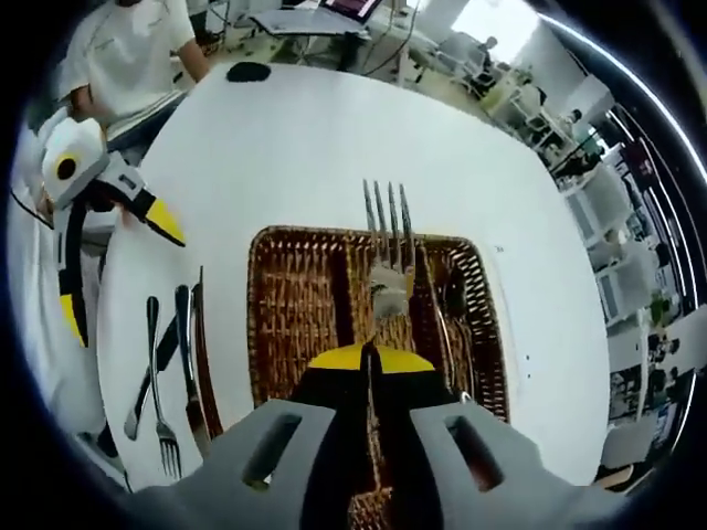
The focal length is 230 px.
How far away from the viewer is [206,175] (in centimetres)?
24.2

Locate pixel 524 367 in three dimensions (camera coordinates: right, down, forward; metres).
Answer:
(0.251, 0.188, 0.275)

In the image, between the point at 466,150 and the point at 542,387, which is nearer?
the point at 542,387

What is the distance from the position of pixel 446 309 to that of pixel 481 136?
546 mm

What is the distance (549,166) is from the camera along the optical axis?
2.361 meters

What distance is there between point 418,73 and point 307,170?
2.271 metres

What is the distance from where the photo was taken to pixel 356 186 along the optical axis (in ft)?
1.017

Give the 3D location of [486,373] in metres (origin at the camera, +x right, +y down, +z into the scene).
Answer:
(0.142, 0.147, 0.221)

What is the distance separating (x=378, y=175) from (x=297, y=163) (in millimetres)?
118

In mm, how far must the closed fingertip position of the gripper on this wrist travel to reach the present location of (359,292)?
101

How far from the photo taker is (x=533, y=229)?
0.446 metres

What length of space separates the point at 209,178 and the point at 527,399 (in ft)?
1.870

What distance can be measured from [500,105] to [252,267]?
3.301m

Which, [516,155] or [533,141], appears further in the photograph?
[533,141]

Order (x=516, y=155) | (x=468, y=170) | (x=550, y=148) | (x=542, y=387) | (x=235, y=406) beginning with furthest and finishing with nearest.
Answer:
(x=550, y=148)
(x=516, y=155)
(x=468, y=170)
(x=542, y=387)
(x=235, y=406)

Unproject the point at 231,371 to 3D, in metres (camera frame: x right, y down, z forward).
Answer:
(-0.126, 0.114, 0.169)

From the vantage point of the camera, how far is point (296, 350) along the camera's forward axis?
198mm

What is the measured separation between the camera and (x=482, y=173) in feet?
1.479

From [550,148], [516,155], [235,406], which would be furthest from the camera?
[550,148]

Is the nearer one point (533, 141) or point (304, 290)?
point (304, 290)

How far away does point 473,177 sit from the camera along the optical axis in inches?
16.88

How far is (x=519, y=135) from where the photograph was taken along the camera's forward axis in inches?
94.71

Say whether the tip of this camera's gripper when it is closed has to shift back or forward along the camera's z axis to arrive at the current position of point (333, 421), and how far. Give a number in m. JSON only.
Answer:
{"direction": "back", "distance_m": 0.074}

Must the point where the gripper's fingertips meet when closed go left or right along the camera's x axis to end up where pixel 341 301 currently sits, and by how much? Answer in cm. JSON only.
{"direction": "left", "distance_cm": 3.6}

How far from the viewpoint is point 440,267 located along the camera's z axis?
270 mm

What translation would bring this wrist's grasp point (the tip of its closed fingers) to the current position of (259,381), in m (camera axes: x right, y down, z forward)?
(-0.093, 0.045, 0.016)

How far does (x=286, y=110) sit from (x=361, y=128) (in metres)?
0.139
